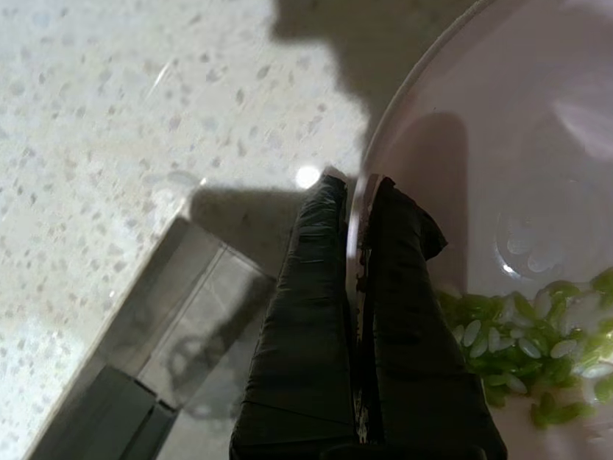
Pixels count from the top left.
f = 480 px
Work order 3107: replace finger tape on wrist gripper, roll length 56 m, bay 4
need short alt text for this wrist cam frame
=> Black-taped gripper at the rim of a bowl
What's the z-distance of the surface at (38, 307) from the camera?
=> 15.4 cm
quick q: the bowl at (565, 136) under 10 cm from the cam? Answer yes or no.
=> no
Give the depth of the surface at (359, 85) relative to the camera.
=> 13.2 cm
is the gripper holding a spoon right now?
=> No, no spoon.
Tell me the distance between the camera and the surface at (519, 325).
=> 15.9 cm
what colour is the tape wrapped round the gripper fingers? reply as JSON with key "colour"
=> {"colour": "black"}
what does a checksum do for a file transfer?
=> It lets you check whether the data was changed or corrupted along the way.
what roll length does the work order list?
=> The work order lists a roll length of 56 m.
